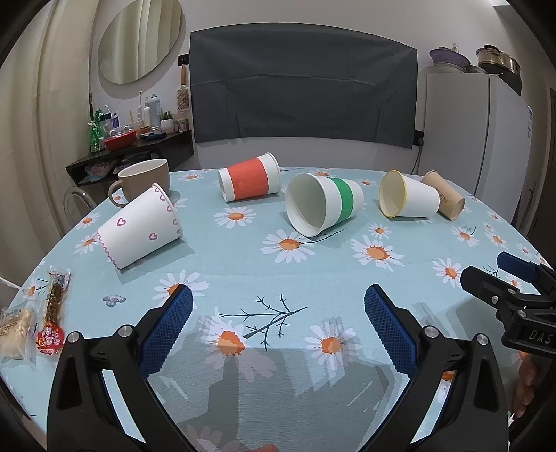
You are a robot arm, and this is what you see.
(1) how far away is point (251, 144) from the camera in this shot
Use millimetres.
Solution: 980 mm.
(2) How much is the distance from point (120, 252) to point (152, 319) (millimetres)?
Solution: 153 mm.
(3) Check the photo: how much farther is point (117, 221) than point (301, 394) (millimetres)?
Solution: 72 mm.
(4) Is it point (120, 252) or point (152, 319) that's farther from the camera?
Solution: Point (120, 252).
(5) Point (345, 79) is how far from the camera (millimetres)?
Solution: 801 mm.
